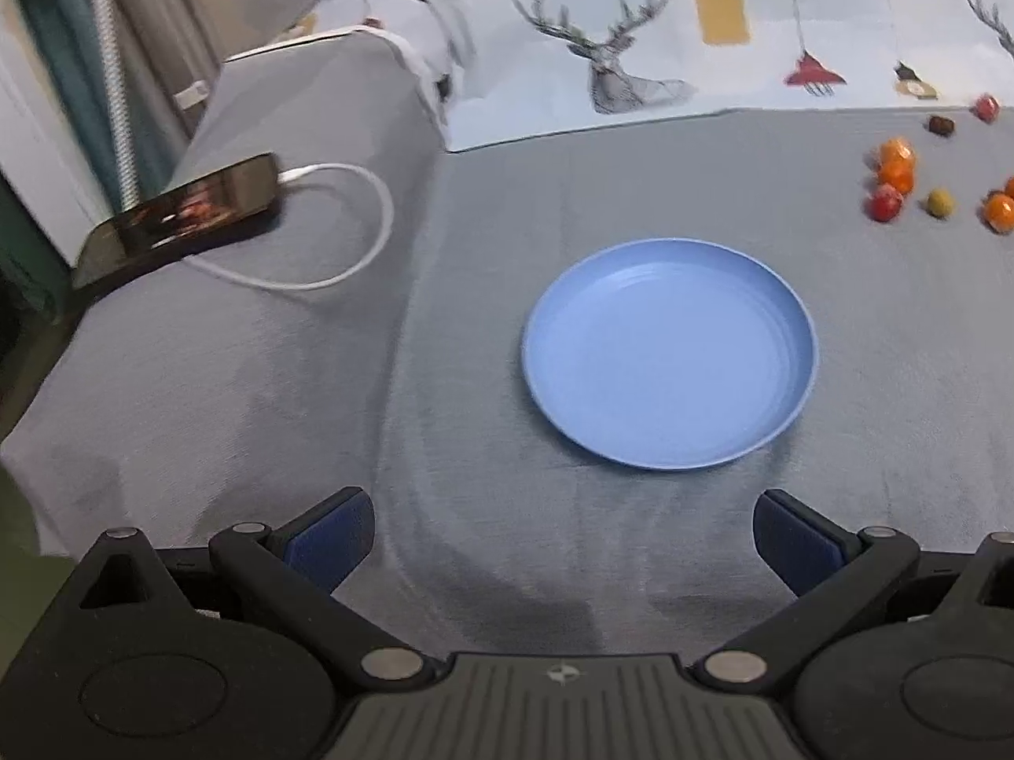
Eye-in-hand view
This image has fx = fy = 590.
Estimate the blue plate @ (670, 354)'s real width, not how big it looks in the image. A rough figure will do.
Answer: 20 centimeters
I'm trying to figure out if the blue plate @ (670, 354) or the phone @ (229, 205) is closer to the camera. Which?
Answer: the phone
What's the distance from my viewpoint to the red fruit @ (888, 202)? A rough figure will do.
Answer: 45 centimeters
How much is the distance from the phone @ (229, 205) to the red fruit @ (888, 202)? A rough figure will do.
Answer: 52 centimeters
